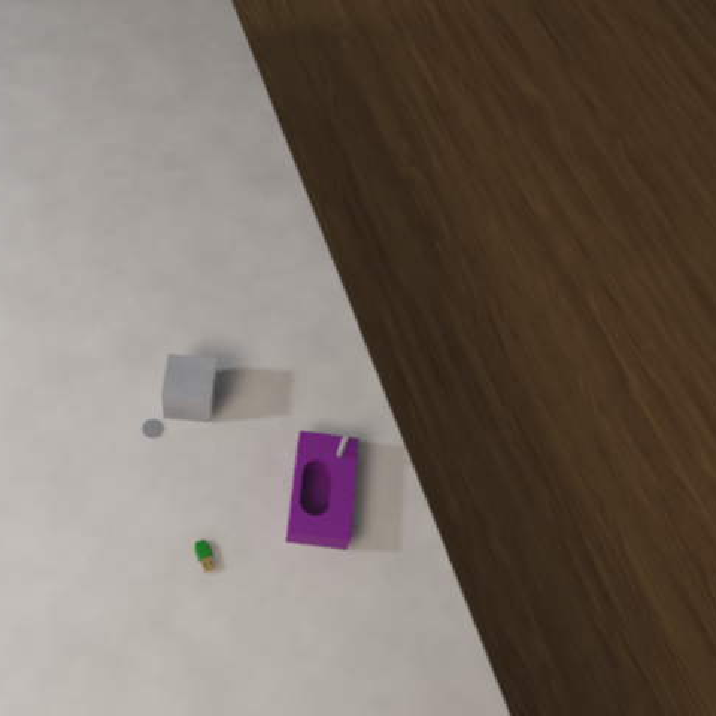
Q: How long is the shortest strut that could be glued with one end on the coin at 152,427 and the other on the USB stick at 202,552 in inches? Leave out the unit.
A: 4.7
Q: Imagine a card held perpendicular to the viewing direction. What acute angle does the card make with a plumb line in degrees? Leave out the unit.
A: 59
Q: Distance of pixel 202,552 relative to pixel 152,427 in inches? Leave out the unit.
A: 5.7
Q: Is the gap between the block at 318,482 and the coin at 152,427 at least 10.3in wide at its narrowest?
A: No.
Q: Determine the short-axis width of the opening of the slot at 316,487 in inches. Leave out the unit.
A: 1.2
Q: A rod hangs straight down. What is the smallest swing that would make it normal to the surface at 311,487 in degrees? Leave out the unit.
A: 0
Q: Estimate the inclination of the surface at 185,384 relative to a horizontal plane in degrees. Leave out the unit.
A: 0
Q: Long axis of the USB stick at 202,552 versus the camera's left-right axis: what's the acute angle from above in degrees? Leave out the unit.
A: 65
